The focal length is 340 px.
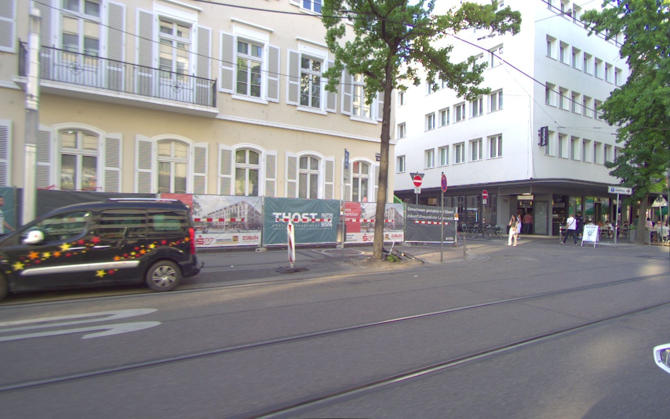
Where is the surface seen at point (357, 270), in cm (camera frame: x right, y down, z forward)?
(56, 153, 936)

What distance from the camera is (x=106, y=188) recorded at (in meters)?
11.1

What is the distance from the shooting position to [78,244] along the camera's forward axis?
20.6 ft

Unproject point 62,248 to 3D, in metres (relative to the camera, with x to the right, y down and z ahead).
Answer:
(-5.03, 0.63, 6.27)

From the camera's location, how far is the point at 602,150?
28243mm

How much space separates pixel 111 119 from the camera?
11.2 metres

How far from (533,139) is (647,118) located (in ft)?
18.7

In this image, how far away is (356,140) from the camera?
1590cm

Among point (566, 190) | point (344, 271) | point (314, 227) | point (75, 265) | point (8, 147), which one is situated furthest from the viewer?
point (566, 190)

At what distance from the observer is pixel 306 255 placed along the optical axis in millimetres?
11591

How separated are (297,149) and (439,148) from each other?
1918cm

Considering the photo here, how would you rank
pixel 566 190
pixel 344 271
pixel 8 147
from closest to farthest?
1. pixel 344 271
2. pixel 8 147
3. pixel 566 190

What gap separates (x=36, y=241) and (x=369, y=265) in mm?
7453

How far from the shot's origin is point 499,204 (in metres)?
24.7

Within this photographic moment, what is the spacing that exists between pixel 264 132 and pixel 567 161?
22.6 meters

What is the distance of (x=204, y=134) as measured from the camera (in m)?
12.6

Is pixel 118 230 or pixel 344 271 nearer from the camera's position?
pixel 118 230

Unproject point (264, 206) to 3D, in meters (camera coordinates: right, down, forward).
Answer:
(-2.77, -0.20, 13.02)

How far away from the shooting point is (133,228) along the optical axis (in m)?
6.73

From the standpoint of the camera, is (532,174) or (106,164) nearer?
(106,164)

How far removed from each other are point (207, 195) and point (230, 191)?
1199mm

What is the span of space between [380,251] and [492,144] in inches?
717

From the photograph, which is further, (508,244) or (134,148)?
(508,244)
